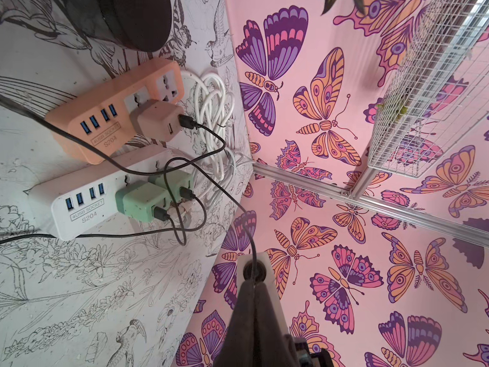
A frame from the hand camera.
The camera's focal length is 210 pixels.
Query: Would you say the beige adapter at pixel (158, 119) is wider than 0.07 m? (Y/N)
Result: N
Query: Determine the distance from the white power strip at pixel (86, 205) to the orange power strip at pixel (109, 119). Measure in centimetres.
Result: about 8.6 cm
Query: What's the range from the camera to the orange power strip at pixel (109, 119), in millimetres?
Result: about 218 mm
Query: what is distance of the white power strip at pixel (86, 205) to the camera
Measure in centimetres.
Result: about 21.9 cm
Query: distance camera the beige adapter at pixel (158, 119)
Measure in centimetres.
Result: about 22.8 cm
